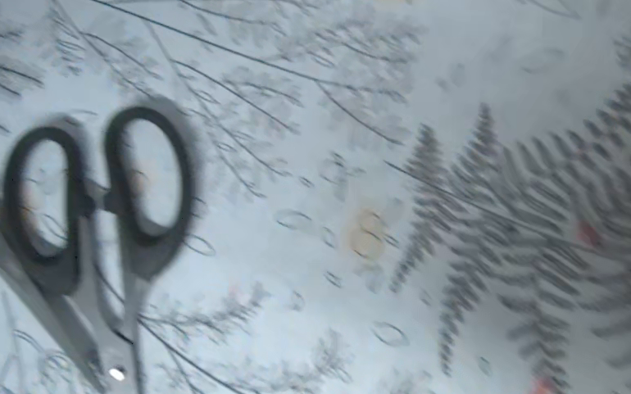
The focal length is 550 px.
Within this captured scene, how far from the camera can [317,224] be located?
6.91 inches

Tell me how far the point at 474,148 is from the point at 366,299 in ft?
0.181

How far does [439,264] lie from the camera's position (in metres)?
0.168

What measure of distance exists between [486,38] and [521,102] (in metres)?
0.022

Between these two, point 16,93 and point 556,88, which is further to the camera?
point 16,93

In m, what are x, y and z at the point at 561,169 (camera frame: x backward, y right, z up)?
(-0.164, 0.076, 0.008)

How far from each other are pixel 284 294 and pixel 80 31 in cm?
11.0

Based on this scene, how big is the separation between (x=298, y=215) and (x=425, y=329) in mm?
52

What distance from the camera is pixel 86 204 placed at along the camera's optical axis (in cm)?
18.7

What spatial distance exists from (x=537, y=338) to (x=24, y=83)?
0.613 ft

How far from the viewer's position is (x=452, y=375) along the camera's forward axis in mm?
164

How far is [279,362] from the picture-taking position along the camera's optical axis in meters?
0.173

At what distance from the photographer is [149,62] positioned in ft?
0.626

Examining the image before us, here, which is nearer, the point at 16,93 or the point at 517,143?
the point at 517,143

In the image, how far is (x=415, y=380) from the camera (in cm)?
16.6

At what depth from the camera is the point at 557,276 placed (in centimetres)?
16.1

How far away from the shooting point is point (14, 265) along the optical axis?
0.613ft

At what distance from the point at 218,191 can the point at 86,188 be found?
0.045m

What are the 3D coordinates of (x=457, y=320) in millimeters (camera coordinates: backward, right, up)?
(-165, 44, -36)

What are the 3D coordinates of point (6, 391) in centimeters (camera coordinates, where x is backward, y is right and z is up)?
(-18.8, -10.1, -6.0)
